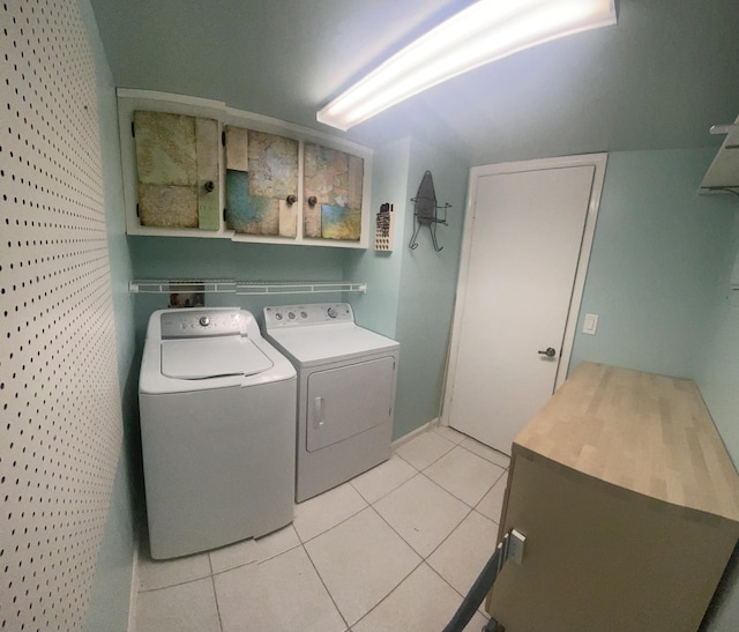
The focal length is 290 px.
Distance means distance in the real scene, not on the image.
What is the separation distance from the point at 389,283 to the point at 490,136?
1150 millimetres

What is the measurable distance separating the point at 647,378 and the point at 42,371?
256 cm

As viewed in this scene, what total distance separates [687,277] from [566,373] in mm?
871

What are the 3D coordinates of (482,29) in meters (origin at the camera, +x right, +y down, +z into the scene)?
(0.36, -0.91, 0.91)

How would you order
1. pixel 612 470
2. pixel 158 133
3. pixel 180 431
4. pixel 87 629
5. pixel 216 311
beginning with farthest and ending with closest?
pixel 216 311 > pixel 158 133 > pixel 180 431 > pixel 612 470 > pixel 87 629

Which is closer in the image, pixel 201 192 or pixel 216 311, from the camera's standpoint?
pixel 201 192

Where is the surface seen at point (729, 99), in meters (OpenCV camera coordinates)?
(1.49, -0.89, 1.18)

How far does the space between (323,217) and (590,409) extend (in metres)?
1.92

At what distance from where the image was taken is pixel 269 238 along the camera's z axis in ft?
6.25

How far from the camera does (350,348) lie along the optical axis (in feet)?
6.32

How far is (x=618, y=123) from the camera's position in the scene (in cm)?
147

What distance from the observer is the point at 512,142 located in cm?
187

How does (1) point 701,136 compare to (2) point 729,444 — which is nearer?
(2) point 729,444

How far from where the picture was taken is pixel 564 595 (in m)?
0.96

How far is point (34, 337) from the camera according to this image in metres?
0.44

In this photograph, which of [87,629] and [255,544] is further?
[255,544]

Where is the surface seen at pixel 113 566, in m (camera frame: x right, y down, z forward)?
(-0.82, 0.80, 0.92)

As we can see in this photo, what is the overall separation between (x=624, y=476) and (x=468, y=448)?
171 cm

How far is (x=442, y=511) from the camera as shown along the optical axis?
1.83 meters

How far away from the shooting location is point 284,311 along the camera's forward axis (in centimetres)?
226

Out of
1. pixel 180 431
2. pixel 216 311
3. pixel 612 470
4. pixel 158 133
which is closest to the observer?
pixel 612 470

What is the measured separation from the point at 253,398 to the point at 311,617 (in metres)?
0.98

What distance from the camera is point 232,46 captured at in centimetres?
114
